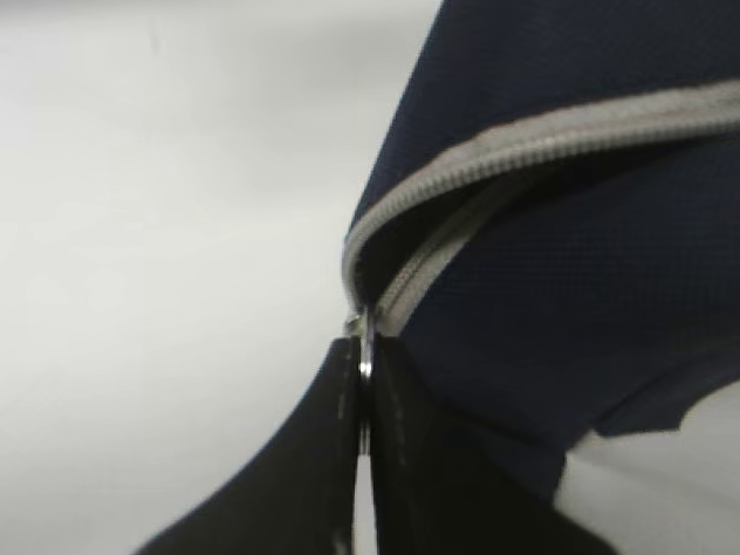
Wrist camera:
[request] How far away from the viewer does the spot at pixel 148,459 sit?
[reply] Approx. 24.0 centimetres.
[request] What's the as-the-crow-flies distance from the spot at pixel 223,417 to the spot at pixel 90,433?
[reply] Approx. 5.4 centimetres.
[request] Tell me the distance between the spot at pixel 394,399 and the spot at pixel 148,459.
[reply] Approx. 18.4 centimetres.
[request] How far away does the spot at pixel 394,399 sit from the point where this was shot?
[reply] Approx. 9.2 centimetres.
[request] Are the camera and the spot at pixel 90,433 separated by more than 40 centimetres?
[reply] No.
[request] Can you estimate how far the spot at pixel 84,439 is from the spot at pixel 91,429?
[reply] Approx. 0.5 centimetres.
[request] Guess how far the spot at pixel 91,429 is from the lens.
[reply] Approx. 24.5 centimetres.
